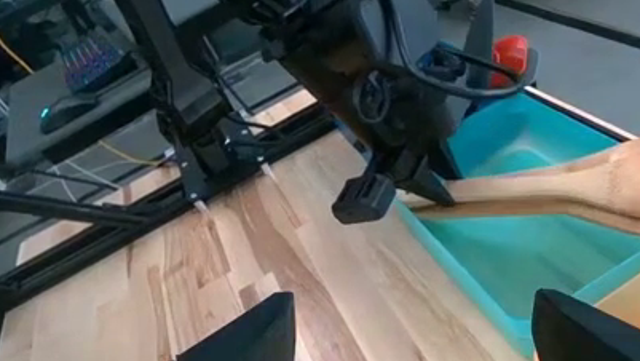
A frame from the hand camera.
Between pixel (460, 18) and pixel (203, 13), what's closest to the camera? Reply in plain English. -> pixel (203, 13)
Between pixel (487, 302) and pixel (216, 222), what's closest to the camera? Reply in plain English. -> pixel (487, 302)
Between pixel (221, 112) and pixel (224, 18), what's closest to the camera? Reply in plain English. -> pixel (221, 112)
What's the camera depth reading for pixel (372, 98) in centimeters? Reply in plain English. -> The depth is 39.4 centimetres.
Find the distance between pixel (487, 302) and pixel (460, 18). Give it in centimeters. Reply in plain English. -> About 271.3 centimetres, straight-line.
What is the Euclidean distance between pixel (372, 98) and pixel (203, 13) in centimeters? Reply in plain English. -> Close to 81.9 centimetres.
